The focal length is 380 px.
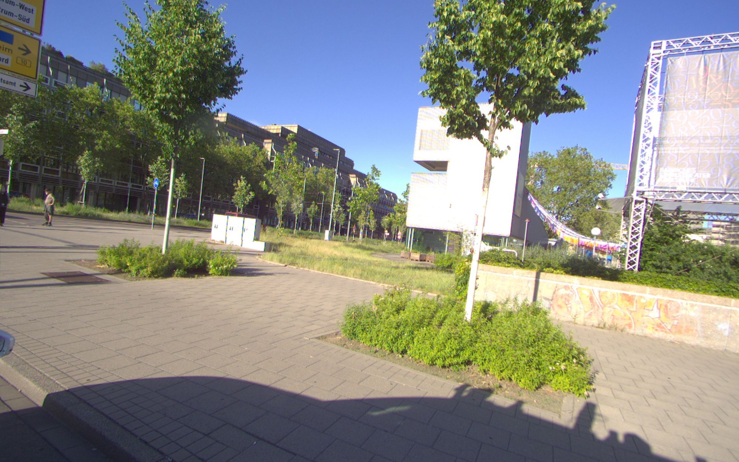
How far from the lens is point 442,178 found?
34.4 meters

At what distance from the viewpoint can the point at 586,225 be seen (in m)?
64.4

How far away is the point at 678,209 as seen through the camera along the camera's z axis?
1652 cm

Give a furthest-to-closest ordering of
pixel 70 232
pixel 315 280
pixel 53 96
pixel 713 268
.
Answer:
1. pixel 53 96
2. pixel 70 232
3. pixel 713 268
4. pixel 315 280

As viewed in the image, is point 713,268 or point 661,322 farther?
point 713,268

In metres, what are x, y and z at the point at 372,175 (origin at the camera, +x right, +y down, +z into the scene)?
(0.11, -6.34, 37.95)

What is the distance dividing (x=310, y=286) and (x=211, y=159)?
70.8 meters

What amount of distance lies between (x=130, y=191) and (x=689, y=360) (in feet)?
249

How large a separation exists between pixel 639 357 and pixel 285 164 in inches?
924

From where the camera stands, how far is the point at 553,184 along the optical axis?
69.2 m

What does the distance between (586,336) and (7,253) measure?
1228 centimetres

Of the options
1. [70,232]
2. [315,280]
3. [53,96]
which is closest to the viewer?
[315,280]

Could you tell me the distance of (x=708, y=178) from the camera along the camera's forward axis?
12120mm

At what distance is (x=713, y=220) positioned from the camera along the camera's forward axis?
51.4 ft

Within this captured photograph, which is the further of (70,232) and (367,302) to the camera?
(70,232)

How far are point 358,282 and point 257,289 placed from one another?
3.28 metres

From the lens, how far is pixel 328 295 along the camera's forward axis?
7726 mm

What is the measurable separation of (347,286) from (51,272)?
584 centimetres

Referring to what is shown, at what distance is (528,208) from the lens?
38734mm

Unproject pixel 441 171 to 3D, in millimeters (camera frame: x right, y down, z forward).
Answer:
(7286, -6962, 39359)

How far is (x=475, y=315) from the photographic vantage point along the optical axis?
560cm

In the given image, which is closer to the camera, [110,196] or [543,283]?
[543,283]

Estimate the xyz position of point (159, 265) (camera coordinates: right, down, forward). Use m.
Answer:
(-4.24, 0.46, 7.60)
